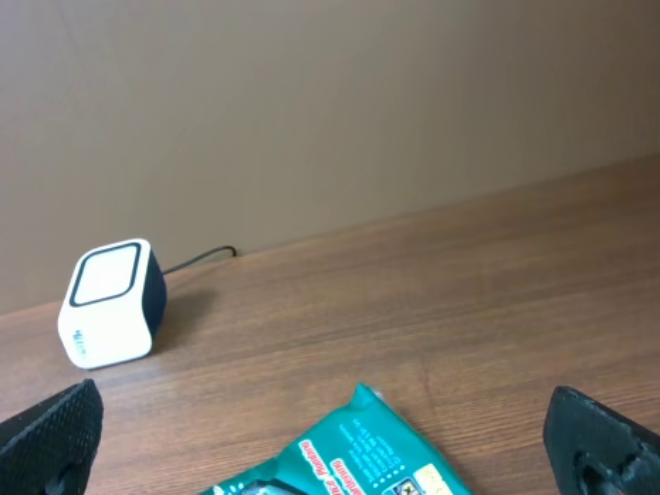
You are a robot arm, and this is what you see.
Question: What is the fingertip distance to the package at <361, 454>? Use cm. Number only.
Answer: 19.7

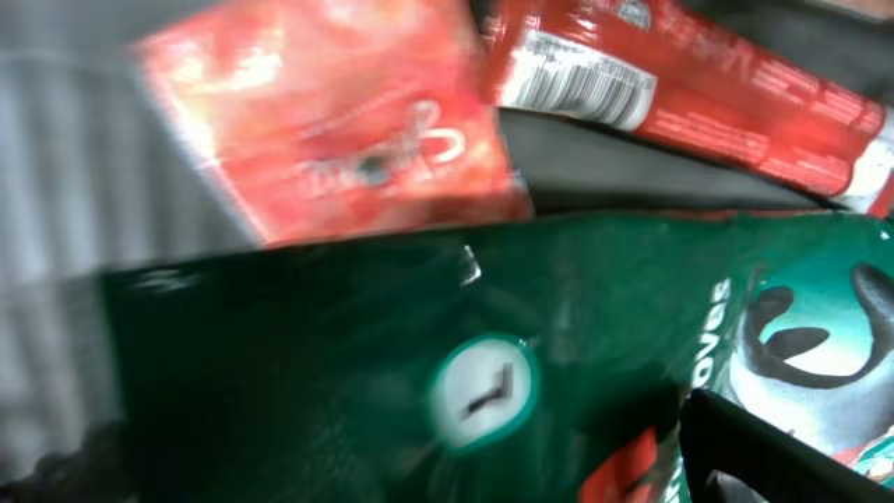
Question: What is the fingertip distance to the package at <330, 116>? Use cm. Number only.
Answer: 6.3

